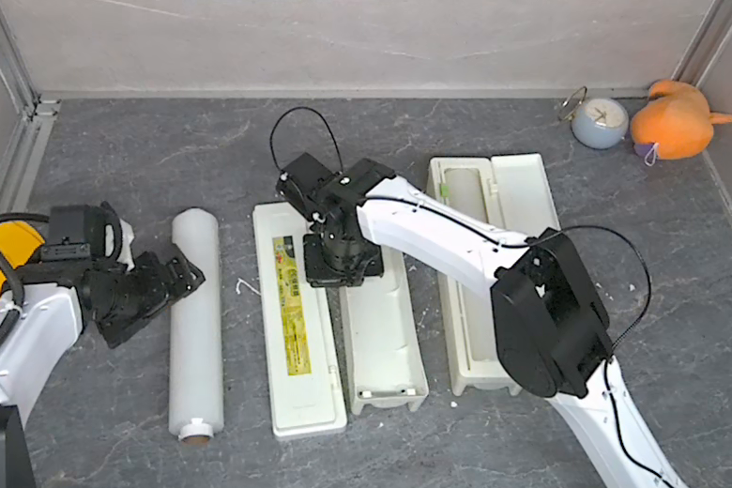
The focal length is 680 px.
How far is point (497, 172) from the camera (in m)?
1.029
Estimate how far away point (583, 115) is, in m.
1.154
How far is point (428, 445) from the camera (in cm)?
84.9
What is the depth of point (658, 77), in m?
1.246
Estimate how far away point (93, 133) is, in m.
1.187
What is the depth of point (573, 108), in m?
1.170
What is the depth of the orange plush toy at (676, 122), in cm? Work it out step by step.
Actual size ≈ 11.6 cm
Edges: (647, 98), (705, 147)
Apparent size = √((705 - 647)² + (147 - 98)²) = 76 px
Depth = focal length × actual size / apparent size = 680 × 11.6 / 76 = 103.8 cm
